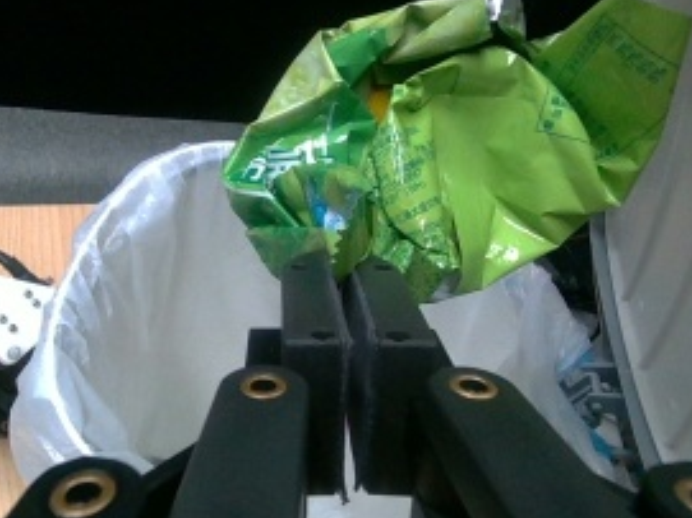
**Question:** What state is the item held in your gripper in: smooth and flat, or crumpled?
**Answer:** It is crumpled.

**Question:** Which is the closer of the two, the wrapper at x=455, y=136 or the surface at x=90, y=486? Reply in plain English.
**Answer:** Looks like the surface at x=90, y=486.

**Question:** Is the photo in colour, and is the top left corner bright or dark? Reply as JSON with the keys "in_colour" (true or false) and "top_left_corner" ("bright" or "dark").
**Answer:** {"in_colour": true, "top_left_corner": "dark"}

**Question:** Distance of the surface at x=243, y=287 from the lens? Round it. Reply in plain English.
**Answer:** The depth is 0.30 m.

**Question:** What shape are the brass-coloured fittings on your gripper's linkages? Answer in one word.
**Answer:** Round

**Question:** In the actual world, the surface at x=402, y=77 is how far from the surface at x=570, y=133? Round it. Reply in plain English.
**Answer:** About 0.04 m.

